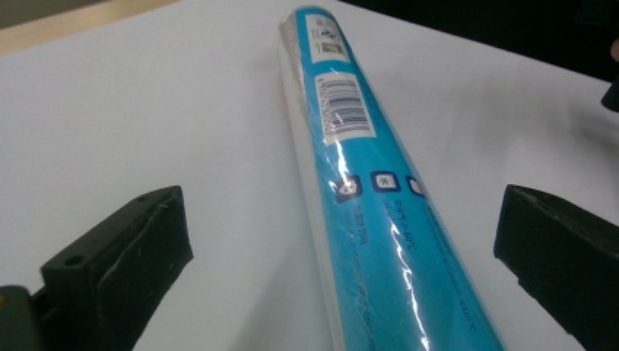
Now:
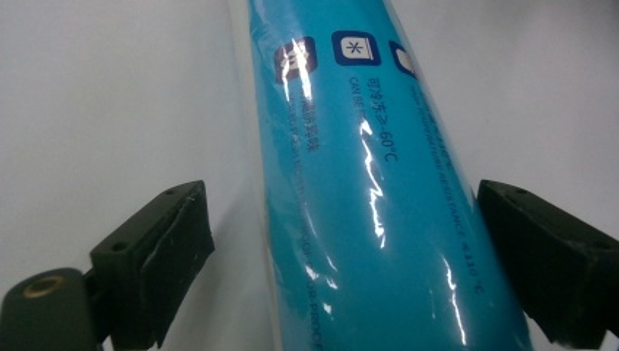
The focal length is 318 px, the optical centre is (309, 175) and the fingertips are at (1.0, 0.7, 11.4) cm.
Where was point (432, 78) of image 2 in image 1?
[437, 193]
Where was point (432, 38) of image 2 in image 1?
[435, 164]
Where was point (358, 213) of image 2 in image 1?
[397, 283]
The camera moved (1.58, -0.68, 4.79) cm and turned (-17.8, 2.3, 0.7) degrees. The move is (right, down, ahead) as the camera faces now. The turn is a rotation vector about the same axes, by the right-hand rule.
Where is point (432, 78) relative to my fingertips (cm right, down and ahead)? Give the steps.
Match in image 1: (437, 193)
Lens distortion: small, but the point shifts too little to triangulate reliably
Depth ~ 16.2 cm
Right of the camera = (x - centre x) * depth / focal length = (432 - 309) * 16.2 / 318 = 6.3 cm
Down from the camera = (y - centre y) * depth / focal length = (78 - 175) * 16.2 / 318 = -4.9 cm
From the fingertips = (right, down, depth) - fingertips = (6.3, -4.9, 16.2) - (1.0, 0.7, 11.4) = (5.3, -5.6, 4.8) cm
Would closing now pinch that exact spot? no
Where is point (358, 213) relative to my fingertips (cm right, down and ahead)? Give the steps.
Match in image 1: (397, 283)
Lens distortion: small
Corrected for the turn = (397, 283) rotated by (17.8, -2.3, -0.7) degrees = (380, 179)
Parallax in y = 179 - 213 = -34 px
Pixels from centre = 179 - 175 = 4 px
Depth = (focal length * move down - pixels from centre * move ahead) / parallax = (318 * (-0.68) - 4 * 4.79) / (-34) = (-216.24 - 19.16) / (-34) = -235.4 / (-34) = 6.9 cm
Right of the camera = (x - centre x) * depth / focal length = (358 - 309) * 6.9 / 318 = 1.1 cm
Down from the camera = (y - centre y) * depth / focal length = (213 - 175) * 6.9 / 318 = 0.8 cm
From the fingertips = (right, down, depth) - fingertips = (1.1, 0.8, 6.9) - (1.0, 0.7, 11.4) = (0.1, 0.1, -4.5) cm
Would closing now pinch that exact spot? maybe
